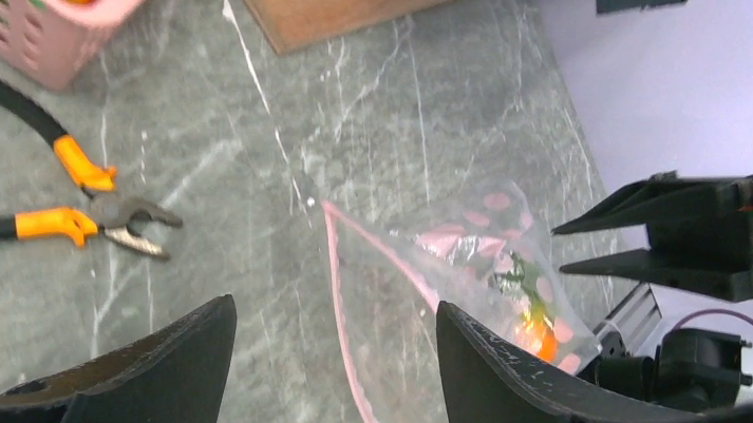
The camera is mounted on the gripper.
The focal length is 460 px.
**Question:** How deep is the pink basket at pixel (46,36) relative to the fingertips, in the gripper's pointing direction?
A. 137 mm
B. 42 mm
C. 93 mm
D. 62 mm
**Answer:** A

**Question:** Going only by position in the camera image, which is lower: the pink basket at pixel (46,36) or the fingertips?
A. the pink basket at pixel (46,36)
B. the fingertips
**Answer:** B

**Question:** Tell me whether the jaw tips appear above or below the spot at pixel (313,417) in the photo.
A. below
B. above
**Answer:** B

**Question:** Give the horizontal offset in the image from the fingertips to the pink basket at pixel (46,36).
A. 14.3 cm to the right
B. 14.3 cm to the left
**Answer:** B

